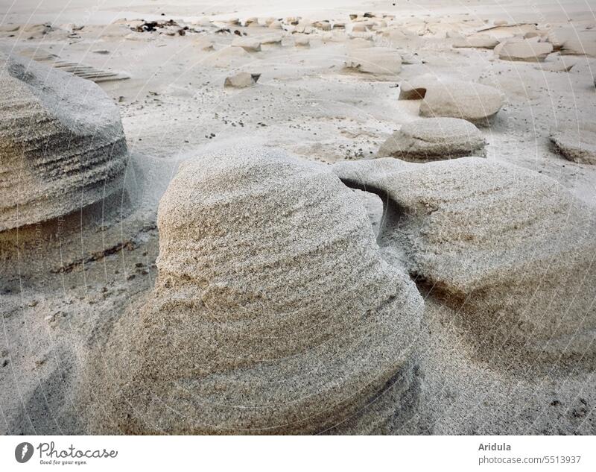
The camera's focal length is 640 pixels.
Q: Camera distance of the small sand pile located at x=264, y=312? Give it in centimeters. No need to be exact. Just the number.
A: 36
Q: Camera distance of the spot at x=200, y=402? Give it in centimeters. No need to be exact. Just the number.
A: 35
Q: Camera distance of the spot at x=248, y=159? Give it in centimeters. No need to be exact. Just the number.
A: 40
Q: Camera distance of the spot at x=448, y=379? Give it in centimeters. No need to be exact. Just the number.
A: 41
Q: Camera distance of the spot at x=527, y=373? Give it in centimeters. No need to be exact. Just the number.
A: 42
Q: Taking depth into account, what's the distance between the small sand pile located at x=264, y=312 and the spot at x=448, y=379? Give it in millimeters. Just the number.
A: 136
